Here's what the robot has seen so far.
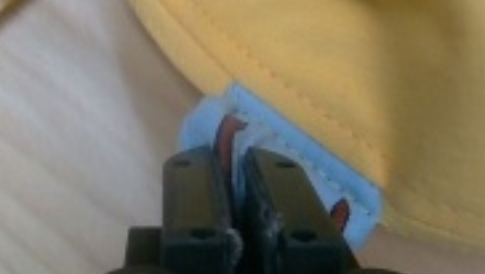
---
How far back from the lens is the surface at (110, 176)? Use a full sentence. The surface at (110, 176) appears at a camera distance of 150 mm.
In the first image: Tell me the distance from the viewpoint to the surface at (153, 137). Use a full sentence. From the lens, the surface at (153, 137) is about 158 mm away.
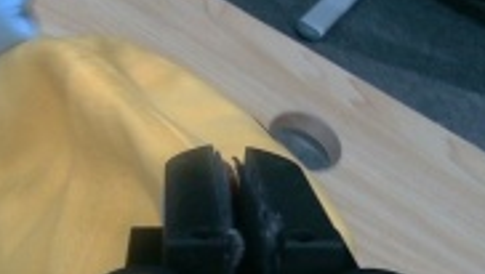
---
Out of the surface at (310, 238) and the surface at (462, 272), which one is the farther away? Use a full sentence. Between the surface at (310, 238) and the surface at (462, 272), the more distant from the lens is the surface at (462, 272).
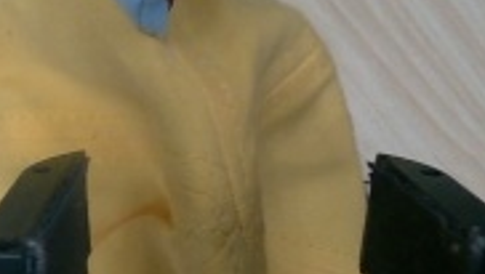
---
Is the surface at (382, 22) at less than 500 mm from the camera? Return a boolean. true
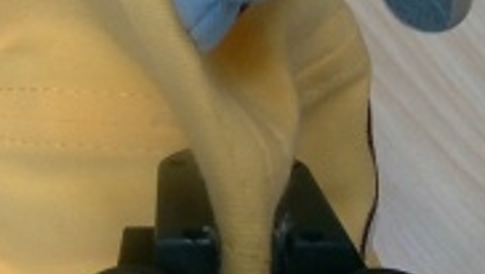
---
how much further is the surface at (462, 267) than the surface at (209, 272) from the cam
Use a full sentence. In this image, the surface at (462, 267) is behind the surface at (209, 272) by roughly 196 mm.
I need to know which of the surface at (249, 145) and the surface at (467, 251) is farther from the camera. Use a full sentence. Between the surface at (249, 145) and the surface at (467, 251), the object deeper in the scene is the surface at (467, 251).
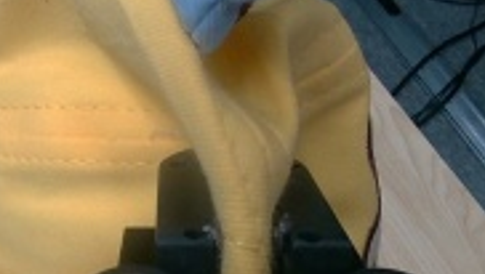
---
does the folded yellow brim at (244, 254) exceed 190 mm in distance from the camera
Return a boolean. false
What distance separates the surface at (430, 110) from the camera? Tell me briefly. The surface at (430, 110) sits 1382 mm from the camera.
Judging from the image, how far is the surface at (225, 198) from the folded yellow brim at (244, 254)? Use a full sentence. The vector from the surface at (225, 198) to the folded yellow brim at (244, 254) has a length of 8 mm.
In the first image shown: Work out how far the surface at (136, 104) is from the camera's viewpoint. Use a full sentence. Measured from the camera, the surface at (136, 104) is 161 mm away.
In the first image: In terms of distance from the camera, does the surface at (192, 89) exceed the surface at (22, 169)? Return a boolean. true
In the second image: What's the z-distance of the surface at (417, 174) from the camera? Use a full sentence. The surface at (417, 174) has a depth from the camera of 398 mm.
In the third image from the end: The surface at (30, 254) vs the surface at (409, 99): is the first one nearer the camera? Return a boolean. true
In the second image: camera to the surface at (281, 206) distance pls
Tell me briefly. The surface at (281, 206) is at a depth of 88 mm.
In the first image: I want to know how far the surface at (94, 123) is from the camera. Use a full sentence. The camera is separated from the surface at (94, 123) by 155 mm.
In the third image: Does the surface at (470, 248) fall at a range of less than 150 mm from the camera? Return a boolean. true
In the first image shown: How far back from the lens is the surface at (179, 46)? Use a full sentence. The photo places the surface at (179, 46) at a depth of 147 mm.
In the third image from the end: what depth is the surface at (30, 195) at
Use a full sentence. Relative to the camera, the surface at (30, 195) sits at a depth of 81 mm.
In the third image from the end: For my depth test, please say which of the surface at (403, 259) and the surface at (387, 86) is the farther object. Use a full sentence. Between the surface at (403, 259) and the surface at (387, 86), the one lying at greater depth is the surface at (387, 86).
